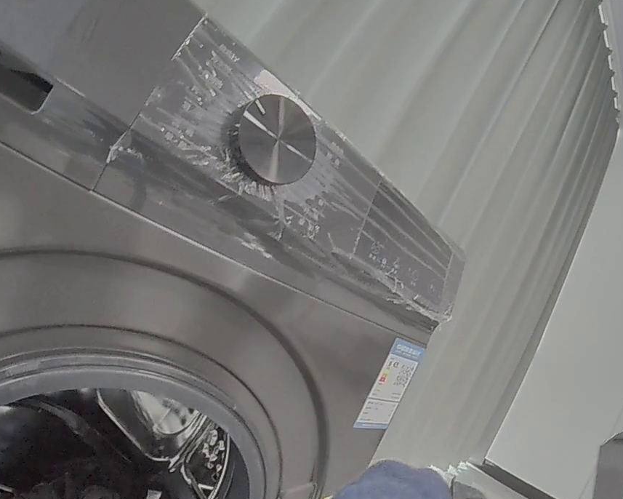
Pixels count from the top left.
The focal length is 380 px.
Prompt: How do the point at (284, 96) and the point at (141, 89) compare, which is closer to the camera?
Response: point at (141, 89)

Prompt: Based on this photo, what's the distance between the point at (141, 89) and the point at (612, 398) (m)? Number only.
Response: 2.70

Prompt: Where along the depth axis is the point at (439, 214), counting from the camera (m)? Number only.
Response: 1.24

Prompt: What depth does the camera see the point at (612, 398) at (m)? Number only.
Response: 1.75

Prompt: What is the true 3D distance from the point at (433, 398) to the point at (187, 311) (m)? Number only.
Response: 1.55

Prompt: Of the point at (563, 422) and the point at (187, 311), which is a longer way from the camera?
Response: point at (563, 422)

